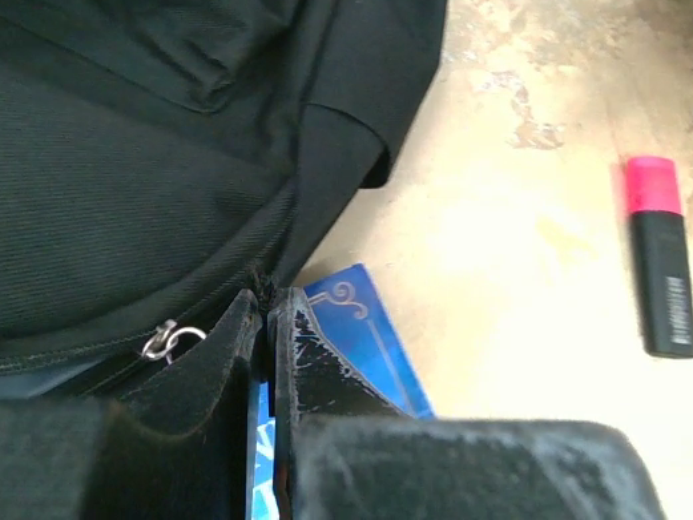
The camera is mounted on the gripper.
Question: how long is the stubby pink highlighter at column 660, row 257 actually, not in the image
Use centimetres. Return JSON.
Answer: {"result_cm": 10.6}

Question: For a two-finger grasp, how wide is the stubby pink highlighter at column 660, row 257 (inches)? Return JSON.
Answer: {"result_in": 1.0}

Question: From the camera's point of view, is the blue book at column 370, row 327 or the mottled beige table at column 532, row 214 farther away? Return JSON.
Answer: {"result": "mottled beige table"}

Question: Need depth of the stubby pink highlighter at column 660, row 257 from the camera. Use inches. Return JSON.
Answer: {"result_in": 11.3}

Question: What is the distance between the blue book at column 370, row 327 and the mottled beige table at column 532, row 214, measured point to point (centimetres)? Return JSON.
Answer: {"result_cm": 12.5}

